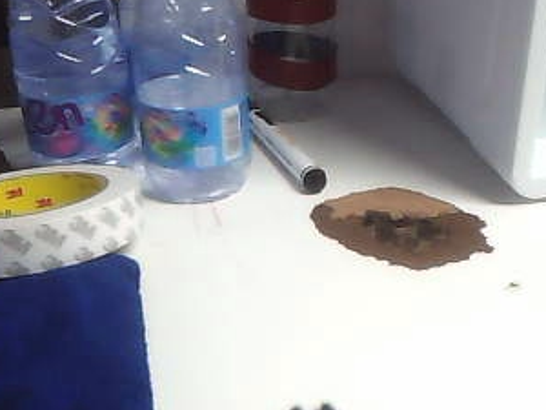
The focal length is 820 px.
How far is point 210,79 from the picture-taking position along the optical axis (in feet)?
1.541

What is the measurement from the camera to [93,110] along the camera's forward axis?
49.9cm

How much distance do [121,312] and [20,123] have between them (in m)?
0.272

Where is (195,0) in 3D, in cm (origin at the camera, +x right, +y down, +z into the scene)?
(-4.3, -11.3, 46.5)

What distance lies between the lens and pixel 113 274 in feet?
1.286

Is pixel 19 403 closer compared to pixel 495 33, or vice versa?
pixel 19 403

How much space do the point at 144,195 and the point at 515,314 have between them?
227 mm

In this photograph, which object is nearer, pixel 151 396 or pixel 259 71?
pixel 151 396

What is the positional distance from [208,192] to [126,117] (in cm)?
7.6

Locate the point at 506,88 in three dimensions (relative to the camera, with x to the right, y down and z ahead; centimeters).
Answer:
(12.9, -6.4, 45.1)

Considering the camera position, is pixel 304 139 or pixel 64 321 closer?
pixel 64 321

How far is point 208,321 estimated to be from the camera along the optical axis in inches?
14.78

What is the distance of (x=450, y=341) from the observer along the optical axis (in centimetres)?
35.5

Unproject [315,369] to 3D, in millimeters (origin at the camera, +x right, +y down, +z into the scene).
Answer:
(18, 69, 343)

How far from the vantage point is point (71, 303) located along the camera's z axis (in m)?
0.371

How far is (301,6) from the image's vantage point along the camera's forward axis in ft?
1.812

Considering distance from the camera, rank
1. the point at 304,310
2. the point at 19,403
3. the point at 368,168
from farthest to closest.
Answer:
the point at 368,168 → the point at 304,310 → the point at 19,403

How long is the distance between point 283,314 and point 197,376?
0.179ft

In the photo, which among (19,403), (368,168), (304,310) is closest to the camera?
(19,403)

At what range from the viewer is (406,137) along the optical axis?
0.543 m

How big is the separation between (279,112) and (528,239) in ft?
0.701

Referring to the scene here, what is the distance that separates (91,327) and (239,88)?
0.186 meters

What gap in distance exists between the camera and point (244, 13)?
0.589 m
